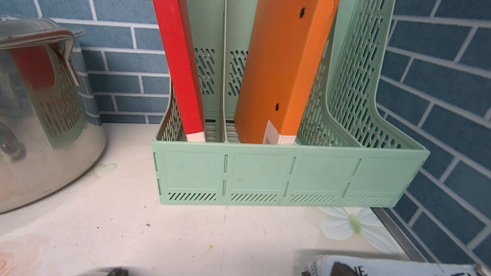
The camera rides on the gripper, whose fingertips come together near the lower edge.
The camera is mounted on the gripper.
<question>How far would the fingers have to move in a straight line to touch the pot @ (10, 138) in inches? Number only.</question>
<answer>11.0</answer>
